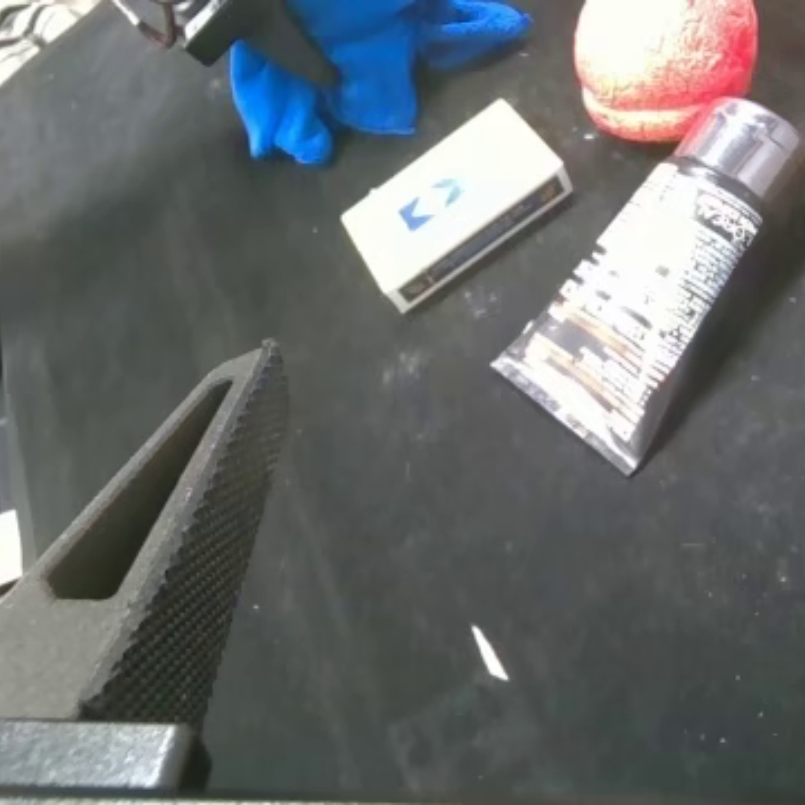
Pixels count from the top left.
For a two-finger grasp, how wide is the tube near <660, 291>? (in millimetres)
It's about 55 millimetres across.

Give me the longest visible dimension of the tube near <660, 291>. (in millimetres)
close to 129 millimetres

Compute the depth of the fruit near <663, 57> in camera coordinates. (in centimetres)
About 27.1 centimetres.

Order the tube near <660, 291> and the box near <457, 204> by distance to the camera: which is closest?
The tube sits closer.

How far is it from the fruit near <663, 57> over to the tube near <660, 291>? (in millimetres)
My estimate is 93 millimetres.

